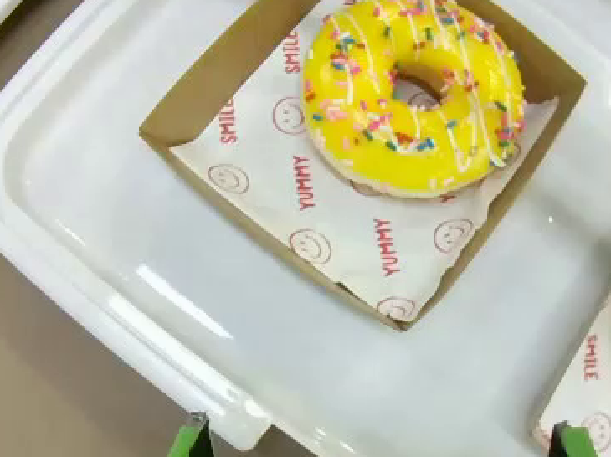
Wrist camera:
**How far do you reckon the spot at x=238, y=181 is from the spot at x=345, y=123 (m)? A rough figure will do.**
0.05 m

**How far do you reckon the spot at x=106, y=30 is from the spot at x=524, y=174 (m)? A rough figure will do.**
0.19 m

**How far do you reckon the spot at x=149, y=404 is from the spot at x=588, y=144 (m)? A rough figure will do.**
0.23 m

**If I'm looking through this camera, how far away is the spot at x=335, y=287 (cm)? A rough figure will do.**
23 cm

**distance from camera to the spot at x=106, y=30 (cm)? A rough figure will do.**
25 cm

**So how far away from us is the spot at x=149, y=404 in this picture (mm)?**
240 mm

